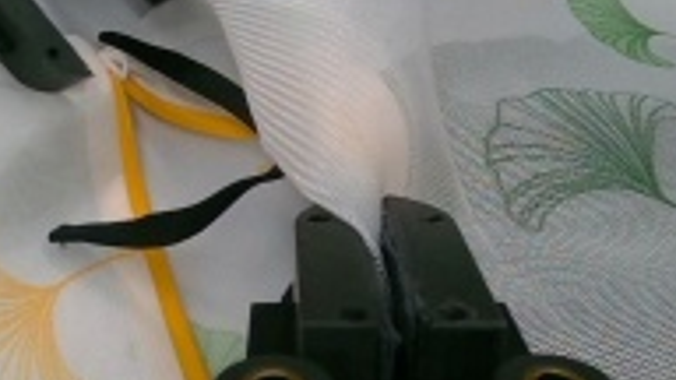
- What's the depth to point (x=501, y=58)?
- 26.2 cm
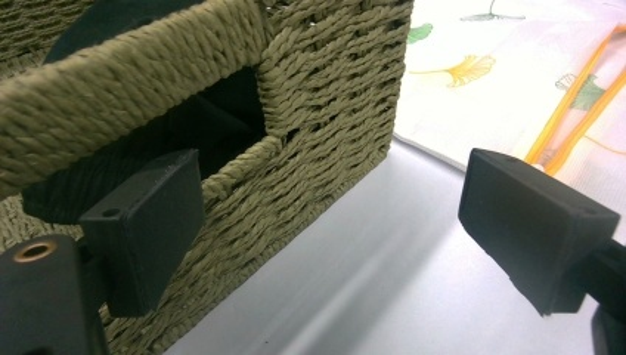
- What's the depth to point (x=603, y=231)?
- 6.5 cm
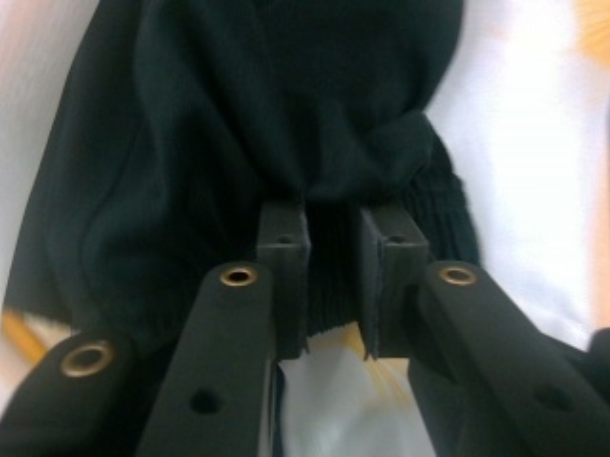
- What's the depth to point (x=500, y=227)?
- 13.0 cm
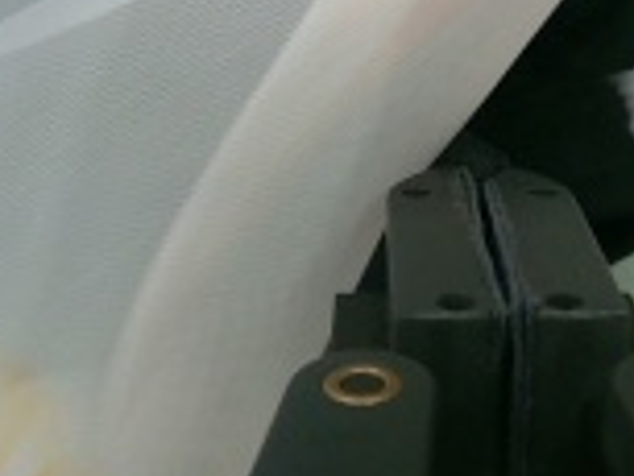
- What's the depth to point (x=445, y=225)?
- 10.0 cm
